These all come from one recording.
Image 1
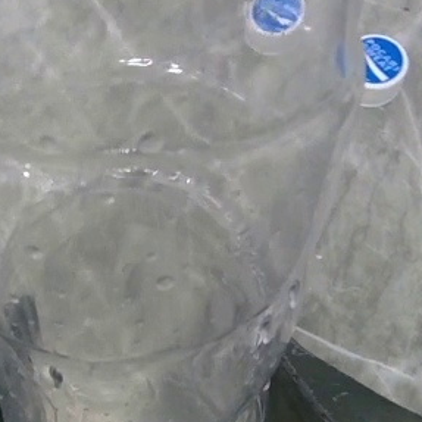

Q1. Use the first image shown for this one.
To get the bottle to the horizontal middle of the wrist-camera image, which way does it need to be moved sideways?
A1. Right

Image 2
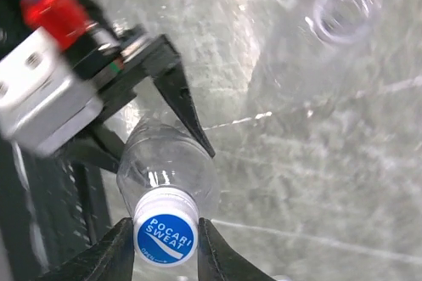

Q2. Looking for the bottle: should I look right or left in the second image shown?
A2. Right

